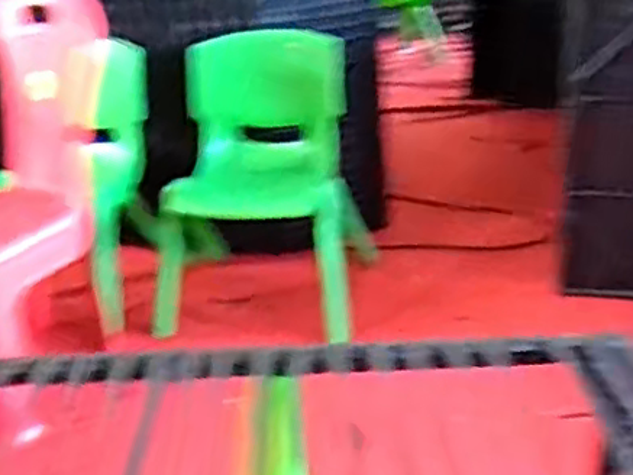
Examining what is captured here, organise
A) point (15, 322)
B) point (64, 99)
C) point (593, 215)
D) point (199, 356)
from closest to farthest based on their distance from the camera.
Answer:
point (199, 356), point (15, 322), point (64, 99), point (593, 215)

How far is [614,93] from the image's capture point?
1520 millimetres

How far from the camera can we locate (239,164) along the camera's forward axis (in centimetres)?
172.4

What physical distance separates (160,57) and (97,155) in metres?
0.391

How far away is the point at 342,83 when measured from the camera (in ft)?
5.491

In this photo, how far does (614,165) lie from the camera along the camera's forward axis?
1566 mm

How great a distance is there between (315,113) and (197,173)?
10.44 inches

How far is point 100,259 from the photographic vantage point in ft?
5.386

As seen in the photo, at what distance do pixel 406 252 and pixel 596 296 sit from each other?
0.426 meters

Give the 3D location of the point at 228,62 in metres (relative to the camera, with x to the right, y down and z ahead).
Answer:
(-0.178, -0.352, 1.749)

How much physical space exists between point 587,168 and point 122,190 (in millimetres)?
874

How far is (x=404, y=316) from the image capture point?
166.7 centimetres

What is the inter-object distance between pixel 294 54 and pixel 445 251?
1.889 ft

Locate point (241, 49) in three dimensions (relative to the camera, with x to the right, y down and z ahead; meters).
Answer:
(-0.150, -0.373, 1.724)

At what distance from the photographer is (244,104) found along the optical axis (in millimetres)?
1756

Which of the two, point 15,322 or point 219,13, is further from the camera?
point 219,13

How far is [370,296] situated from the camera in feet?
5.642

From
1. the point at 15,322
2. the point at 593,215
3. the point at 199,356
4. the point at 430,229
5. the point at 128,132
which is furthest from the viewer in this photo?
the point at 430,229

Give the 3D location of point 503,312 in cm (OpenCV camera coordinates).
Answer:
(36.9, 14.7, 172.9)

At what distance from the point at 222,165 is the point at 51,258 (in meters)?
0.457

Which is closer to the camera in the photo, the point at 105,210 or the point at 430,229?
the point at 105,210

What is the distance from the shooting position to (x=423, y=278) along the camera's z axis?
1.857m
